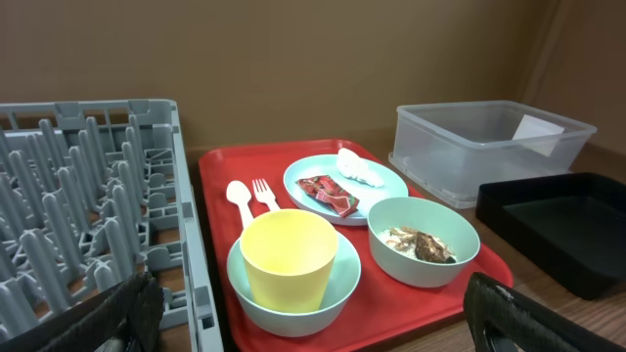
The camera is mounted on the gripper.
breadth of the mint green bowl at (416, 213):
5 inches.
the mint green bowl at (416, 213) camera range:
16 inches.
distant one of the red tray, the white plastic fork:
The white plastic fork.
